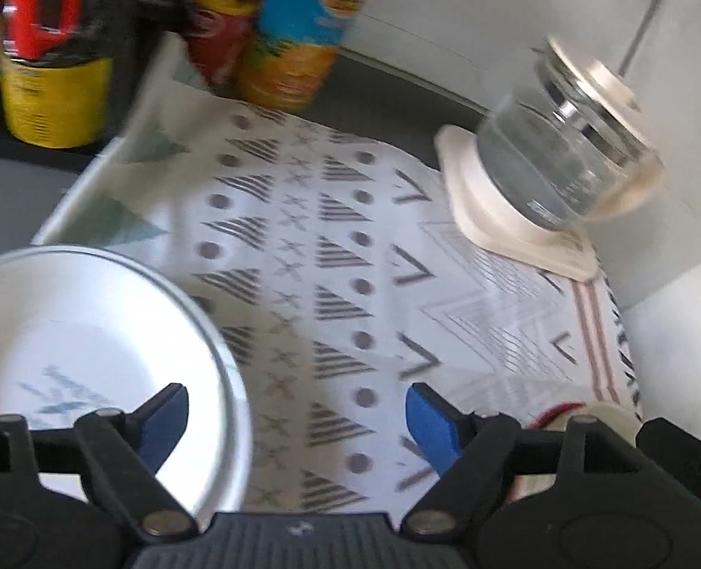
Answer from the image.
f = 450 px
**Range to the patterned cloth @ [341, 255]? I need it in mm. Number only.**
365

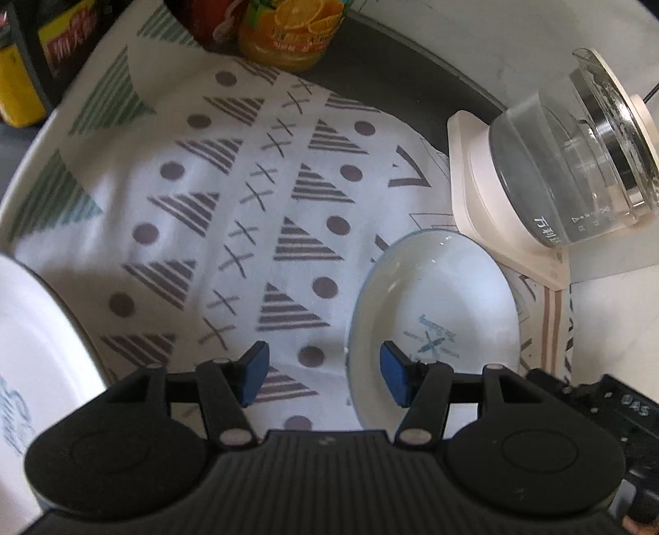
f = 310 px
**Range to the patterned cloth @ [247, 214]? I need it in mm. Number only.**
191

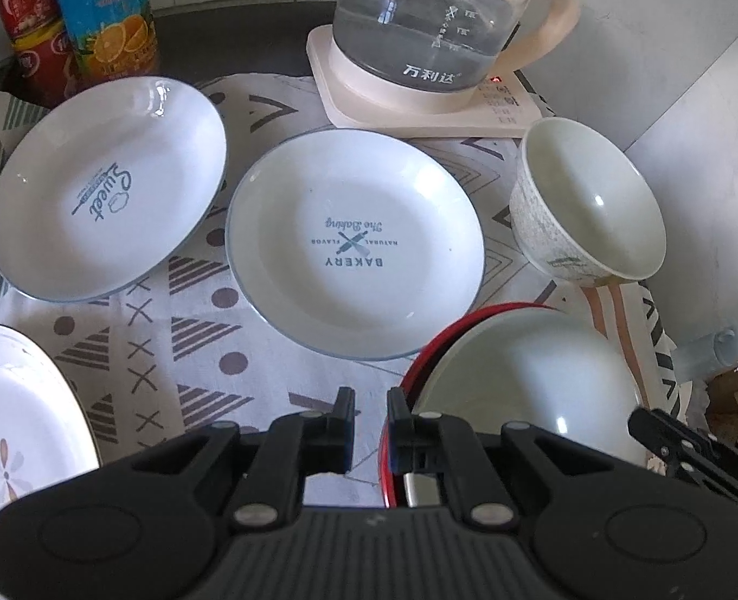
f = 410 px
**Range to the spot at [584, 551]? I need it in mm. Number only.**
46

